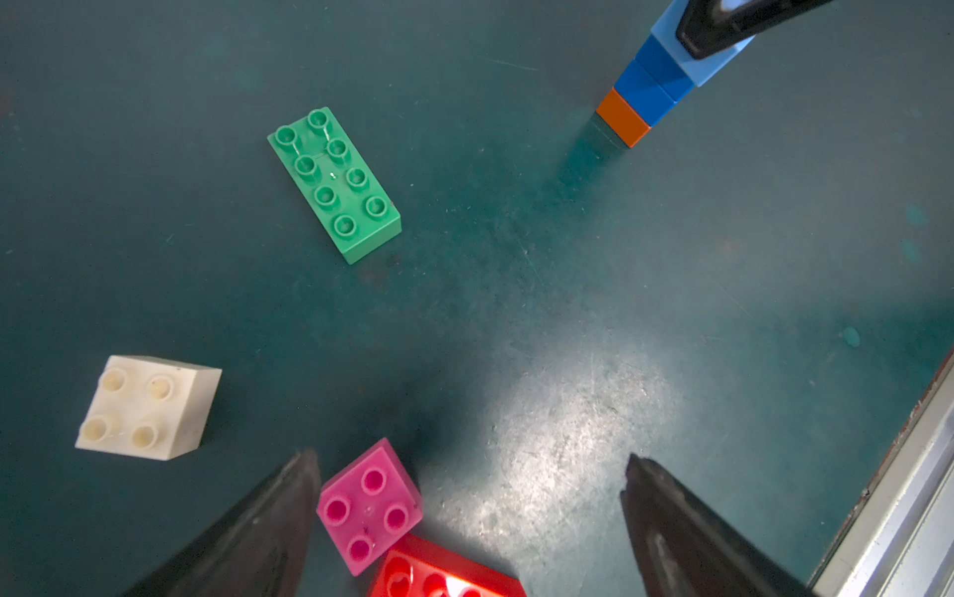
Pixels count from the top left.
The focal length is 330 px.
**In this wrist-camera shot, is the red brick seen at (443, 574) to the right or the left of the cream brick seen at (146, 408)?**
Right.

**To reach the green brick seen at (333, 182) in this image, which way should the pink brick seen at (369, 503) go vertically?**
Up.

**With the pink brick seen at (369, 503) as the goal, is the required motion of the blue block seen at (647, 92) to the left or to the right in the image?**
Left.

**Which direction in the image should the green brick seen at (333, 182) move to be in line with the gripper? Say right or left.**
Right.

